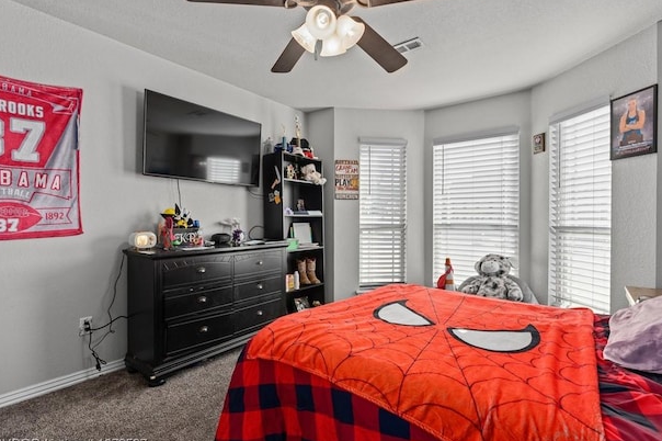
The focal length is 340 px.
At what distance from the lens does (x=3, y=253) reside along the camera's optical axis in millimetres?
2082

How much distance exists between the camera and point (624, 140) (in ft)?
8.39

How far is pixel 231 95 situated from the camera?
3.40m

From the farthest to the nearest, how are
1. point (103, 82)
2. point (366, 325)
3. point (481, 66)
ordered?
point (481, 66) → point (103, 82) → point (366, 325)

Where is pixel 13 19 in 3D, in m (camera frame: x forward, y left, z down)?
(2.12, 2.01, -1.27)

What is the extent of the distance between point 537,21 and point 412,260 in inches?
105

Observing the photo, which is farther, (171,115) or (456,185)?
(456,185)

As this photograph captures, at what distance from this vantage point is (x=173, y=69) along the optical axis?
9.60 feet

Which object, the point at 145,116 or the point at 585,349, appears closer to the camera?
the point at 585,349

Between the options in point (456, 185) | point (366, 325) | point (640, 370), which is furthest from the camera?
point (456, 185)

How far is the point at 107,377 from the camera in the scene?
245cm

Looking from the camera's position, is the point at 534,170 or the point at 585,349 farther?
the point at 534,170

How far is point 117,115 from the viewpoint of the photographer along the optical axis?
259cm

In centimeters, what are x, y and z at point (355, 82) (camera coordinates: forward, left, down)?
(332, -24, -135)

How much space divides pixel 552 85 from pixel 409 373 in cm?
334

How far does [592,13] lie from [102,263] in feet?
12.5

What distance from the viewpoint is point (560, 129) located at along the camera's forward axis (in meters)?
3.18

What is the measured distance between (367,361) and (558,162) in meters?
3.01

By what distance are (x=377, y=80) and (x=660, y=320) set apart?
2.76 m

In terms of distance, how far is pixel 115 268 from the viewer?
2.58m

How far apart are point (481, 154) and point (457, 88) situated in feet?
2.70

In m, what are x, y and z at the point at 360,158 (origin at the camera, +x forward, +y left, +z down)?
(4.14, -0.35, -0.76)

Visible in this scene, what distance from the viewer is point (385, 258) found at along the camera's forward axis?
420cm
